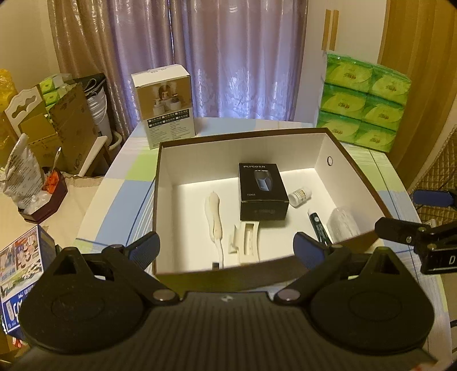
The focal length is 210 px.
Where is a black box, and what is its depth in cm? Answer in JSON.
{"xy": [264, 200], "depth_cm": 33.5}
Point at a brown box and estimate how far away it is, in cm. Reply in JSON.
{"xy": [72, 130], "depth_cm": 90.0}
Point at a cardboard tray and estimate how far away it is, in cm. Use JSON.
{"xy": [194, 168], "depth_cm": 42.7}
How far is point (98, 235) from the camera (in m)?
0.365
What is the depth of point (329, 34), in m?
0.696
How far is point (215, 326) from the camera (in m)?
0.047
